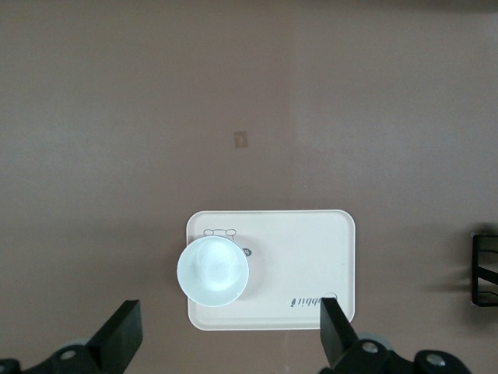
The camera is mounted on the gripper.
For alignment with the pale whitish cup, is a rightward move of the end effector required?
a. No
b. Yes
Answer:
a
How far off is the tray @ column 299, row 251 from the hand's fingertips?
a. 0.110 metres
b. 0.405 metres
c. 0.057 metres
d. 0.211 metres
Answer:
b
how far forward along the approach axis is the pale whitish cup relative to the finger tips
a. 0.367 metres
b. 0.520 metres
Answer:
a
